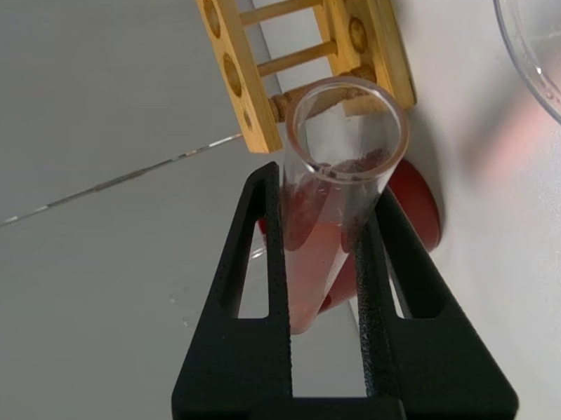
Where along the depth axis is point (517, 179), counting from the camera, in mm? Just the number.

197

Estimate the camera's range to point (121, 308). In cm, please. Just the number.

42.6

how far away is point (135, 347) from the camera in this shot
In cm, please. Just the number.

43.7

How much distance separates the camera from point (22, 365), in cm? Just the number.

40.5

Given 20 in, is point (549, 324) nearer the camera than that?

Yes

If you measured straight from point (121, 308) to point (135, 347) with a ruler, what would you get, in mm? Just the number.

43

